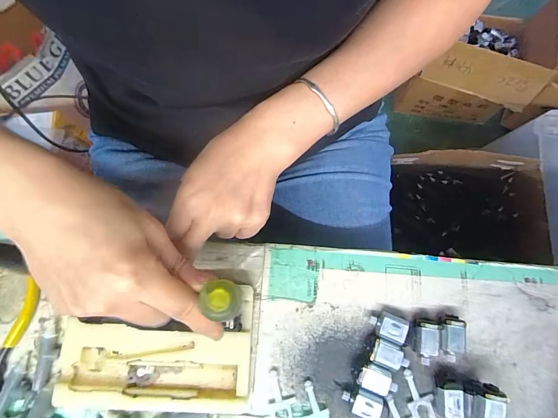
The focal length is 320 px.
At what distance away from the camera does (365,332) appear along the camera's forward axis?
0.26 metres

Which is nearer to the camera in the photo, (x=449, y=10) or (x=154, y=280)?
(x=154, y=280)

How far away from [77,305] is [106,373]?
3.99 inches

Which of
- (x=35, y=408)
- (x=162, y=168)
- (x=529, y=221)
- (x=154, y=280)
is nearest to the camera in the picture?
(x=154, y=280)

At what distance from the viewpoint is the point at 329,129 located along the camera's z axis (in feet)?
0.85

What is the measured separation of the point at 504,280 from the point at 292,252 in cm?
18.0

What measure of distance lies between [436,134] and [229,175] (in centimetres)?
101.4

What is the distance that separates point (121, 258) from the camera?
0.16m

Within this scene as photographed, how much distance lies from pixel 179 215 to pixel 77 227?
0.07 meters

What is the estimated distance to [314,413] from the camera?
23.8cm

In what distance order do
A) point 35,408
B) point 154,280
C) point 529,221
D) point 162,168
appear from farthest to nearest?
point 529,221, point 162,168, point 35,408, point 154,280

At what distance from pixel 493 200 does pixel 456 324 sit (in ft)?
1.74

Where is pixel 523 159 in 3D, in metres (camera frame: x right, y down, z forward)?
(0.448, -0.090, 0.580)

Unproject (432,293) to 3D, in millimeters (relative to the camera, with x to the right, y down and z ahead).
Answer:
(128, 71, 265)

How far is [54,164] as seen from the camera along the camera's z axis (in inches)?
6.94

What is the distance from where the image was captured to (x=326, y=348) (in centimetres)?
25.5

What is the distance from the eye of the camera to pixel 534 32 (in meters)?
0.87

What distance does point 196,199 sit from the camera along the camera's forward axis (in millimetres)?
220

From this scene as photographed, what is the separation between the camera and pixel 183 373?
0.779 feet

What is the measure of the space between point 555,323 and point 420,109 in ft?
2.86

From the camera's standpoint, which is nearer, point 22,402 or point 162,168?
point 22,402

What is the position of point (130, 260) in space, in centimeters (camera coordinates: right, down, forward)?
(-7.6, 2.6, 16.2)

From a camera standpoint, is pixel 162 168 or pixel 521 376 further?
pixel 162 168
